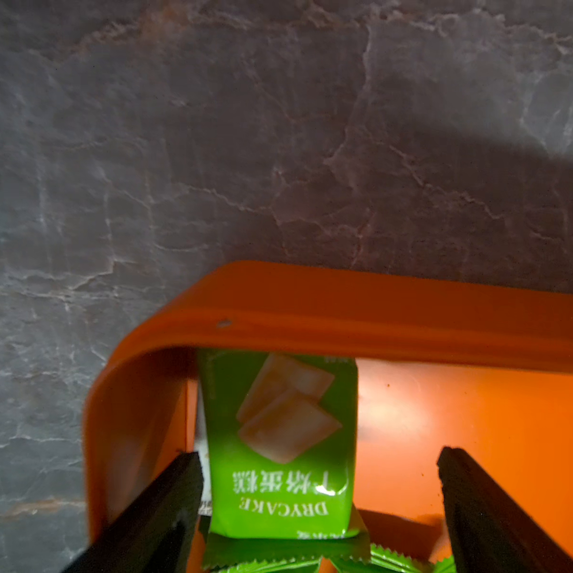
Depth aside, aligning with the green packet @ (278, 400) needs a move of 12 millimetres left and 20 millimetres up.
